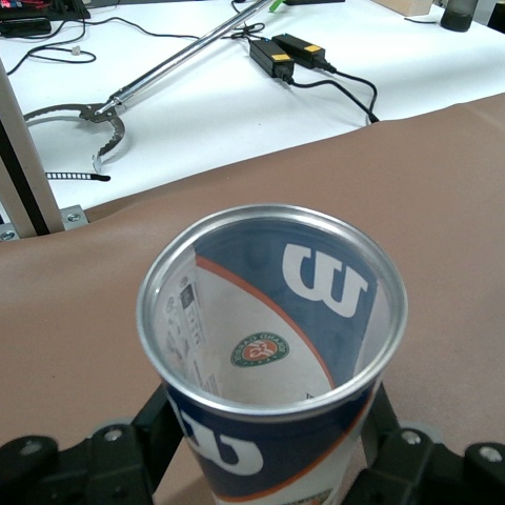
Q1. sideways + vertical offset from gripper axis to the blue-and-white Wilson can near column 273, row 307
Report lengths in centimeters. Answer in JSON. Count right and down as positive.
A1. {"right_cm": 0.0, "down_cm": -4.2}

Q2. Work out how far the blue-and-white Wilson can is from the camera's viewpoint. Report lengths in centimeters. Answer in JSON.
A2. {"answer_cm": 16.3}

